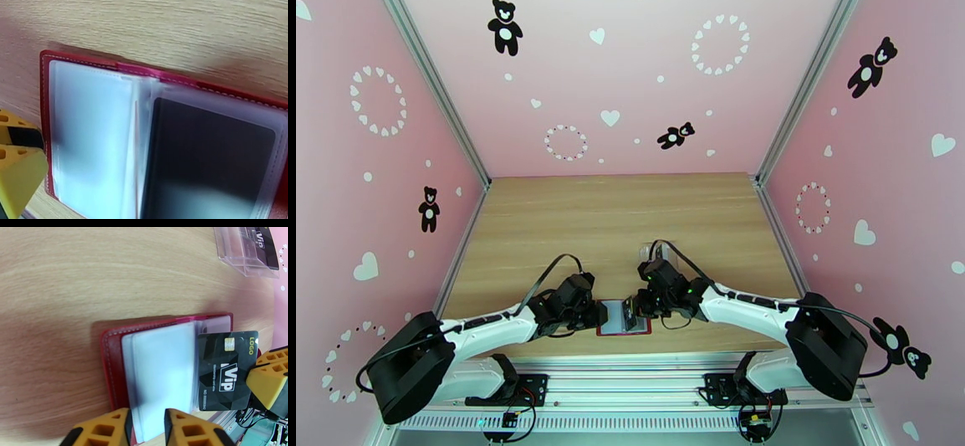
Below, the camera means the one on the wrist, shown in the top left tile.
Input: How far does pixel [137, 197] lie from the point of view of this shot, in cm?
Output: 14.4 cm
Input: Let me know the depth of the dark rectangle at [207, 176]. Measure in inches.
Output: 4.6 in
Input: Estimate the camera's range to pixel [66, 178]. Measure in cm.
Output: 17.8 cm
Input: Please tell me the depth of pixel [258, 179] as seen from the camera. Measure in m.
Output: 0.105 m
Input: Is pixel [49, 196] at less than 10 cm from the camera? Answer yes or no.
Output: no
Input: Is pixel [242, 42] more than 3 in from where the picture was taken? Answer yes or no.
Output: yes
